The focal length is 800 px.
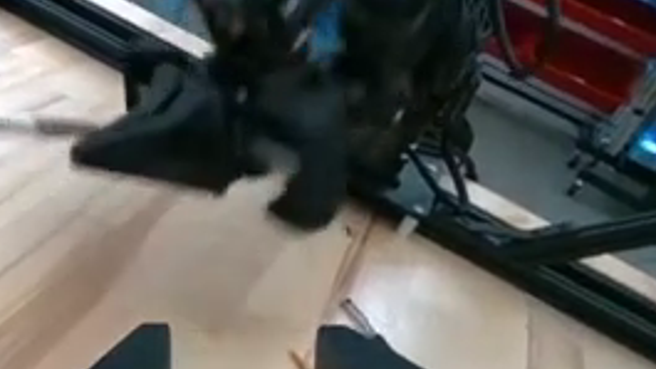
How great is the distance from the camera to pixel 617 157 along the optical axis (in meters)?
4.188

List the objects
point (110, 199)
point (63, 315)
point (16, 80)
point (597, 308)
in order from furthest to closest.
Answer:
point (597, 308), point (16, 80), point (110, 199), point (63, 315)

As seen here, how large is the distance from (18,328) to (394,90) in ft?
0.805

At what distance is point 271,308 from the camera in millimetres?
493

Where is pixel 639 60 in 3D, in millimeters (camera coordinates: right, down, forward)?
(1500, -604, 4349)

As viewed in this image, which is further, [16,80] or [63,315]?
[16,80]

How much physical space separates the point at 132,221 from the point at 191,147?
0.110m

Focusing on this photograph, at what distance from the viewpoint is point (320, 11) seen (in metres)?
0.432

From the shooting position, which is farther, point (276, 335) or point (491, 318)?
point (491, 318)

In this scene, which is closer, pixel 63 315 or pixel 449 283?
pixel 63 315

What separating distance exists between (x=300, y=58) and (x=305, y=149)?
73mm

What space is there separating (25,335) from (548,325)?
420mm

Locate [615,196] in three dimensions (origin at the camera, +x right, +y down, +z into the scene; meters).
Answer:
(1.319, 0.067, 4.100)

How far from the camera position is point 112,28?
0.741 meters

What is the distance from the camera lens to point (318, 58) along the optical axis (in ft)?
1.457

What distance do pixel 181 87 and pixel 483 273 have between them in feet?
1.105

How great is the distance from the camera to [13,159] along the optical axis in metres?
0.496

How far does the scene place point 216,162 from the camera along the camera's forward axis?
423mm

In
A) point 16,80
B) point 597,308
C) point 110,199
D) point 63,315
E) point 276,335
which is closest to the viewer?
point 63,315

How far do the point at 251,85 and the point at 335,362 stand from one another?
34.6 cm

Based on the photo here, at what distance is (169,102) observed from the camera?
1.392 ft

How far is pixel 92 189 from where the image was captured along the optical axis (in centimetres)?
51.1

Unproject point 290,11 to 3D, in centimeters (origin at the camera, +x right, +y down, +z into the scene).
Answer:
(-2.1, -8.8, 41.9)
